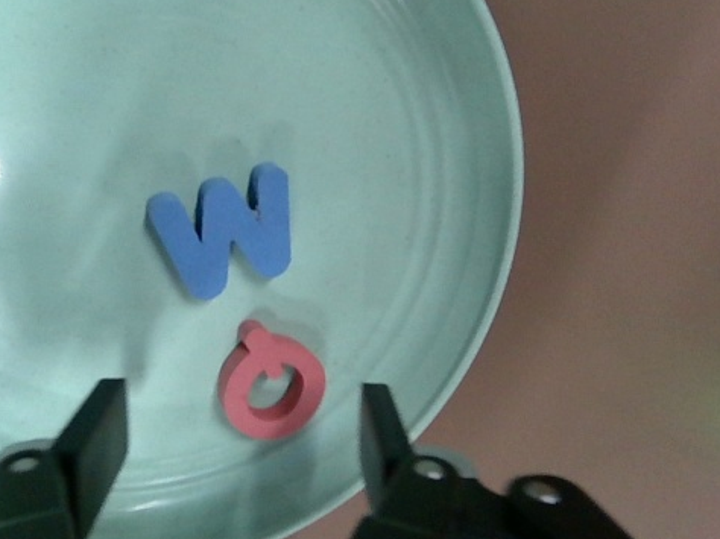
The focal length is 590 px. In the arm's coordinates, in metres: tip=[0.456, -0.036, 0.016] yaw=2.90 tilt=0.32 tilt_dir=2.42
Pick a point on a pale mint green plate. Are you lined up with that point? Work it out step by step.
Pale mint green plate: pixel (52, 29)
Spot straight below the gripper: (233, 398)
Error right in the image ≈ -0.041 m
Error up in the image ≈ 0.107 m
Image right, in the arm's axes = (cos(yaw), sin(yaw)) = (cos(2.90), sin(2.90)) = (-0.971, 0.239)
Image up, in the arm's axes = (-sin(yaw), cos(yaw)) = (-0.239, -0.971)
Move = error right × image right + error up × image up = -0.041 × (-0.971, 0.239) + 0.107 × (-0.239, -0.971) = (0.014, -0.114) m
Goal = tip + move = (0.456, -0.036) + (0.014, -0.114) = (0.470, -0.150) m
Distance to move = √(0.014² + (-0.114)²) = 0.115 m
Lined up (within 0.02 m)? 0.115 ≥ 0.02, so no
